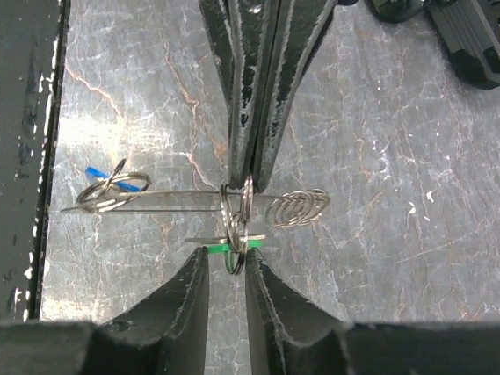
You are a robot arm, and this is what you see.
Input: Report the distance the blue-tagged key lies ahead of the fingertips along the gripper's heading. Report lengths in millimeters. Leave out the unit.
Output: 138
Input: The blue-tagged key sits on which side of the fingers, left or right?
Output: left
